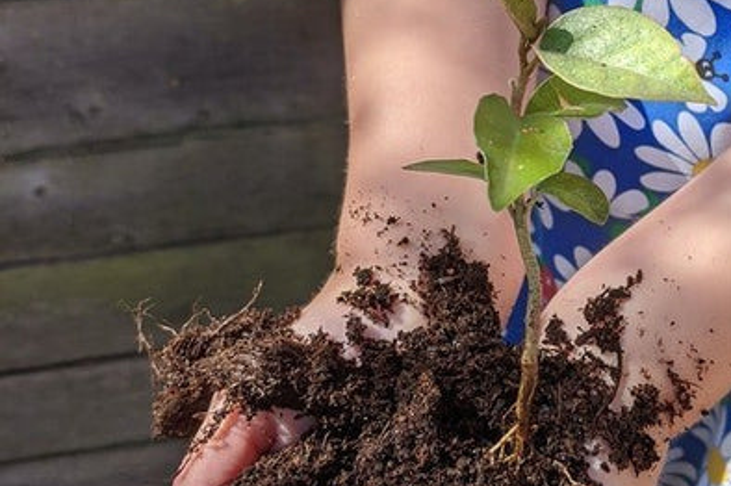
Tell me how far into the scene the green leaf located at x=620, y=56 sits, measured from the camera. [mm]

It's about 474mm away.

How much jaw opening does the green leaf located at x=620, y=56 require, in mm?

I'd say 23mm.

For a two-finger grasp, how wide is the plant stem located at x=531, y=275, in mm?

Close to 3mm.

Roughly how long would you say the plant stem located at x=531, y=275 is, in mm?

Around 126mm long.

